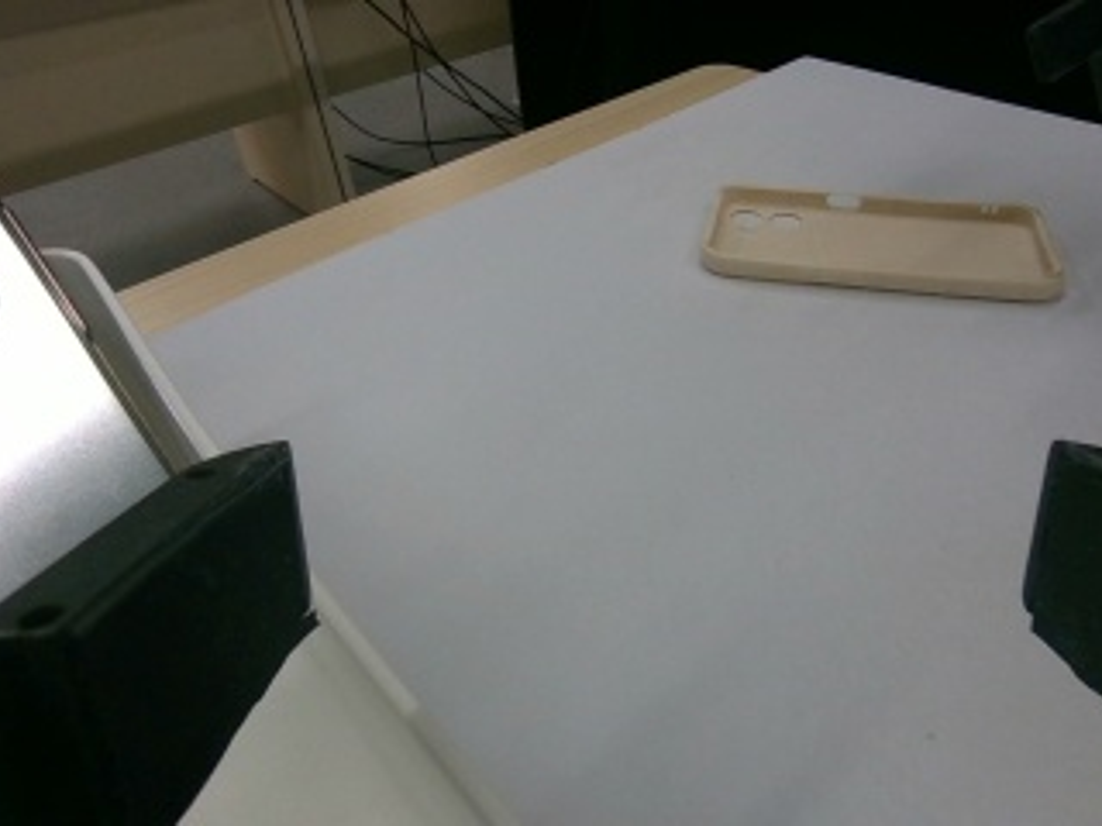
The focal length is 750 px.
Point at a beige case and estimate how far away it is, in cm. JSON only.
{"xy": [941, 249], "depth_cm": 38.1}
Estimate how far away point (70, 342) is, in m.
0.21
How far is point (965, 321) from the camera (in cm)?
34.3
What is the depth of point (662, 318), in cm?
35.4
